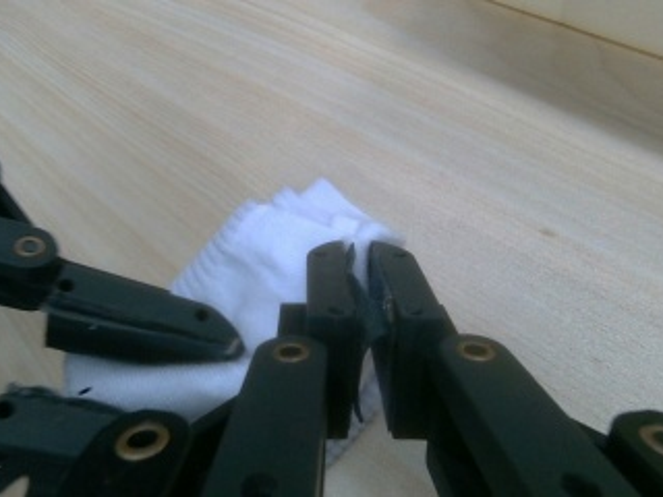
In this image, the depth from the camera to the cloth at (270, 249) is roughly 0.096 m.
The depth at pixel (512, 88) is 0.155 m.
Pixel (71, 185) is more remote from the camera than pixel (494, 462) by 0.151 m.
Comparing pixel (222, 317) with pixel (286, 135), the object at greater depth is pixel (286, 135).
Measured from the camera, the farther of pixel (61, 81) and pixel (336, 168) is pixel (61, 81).
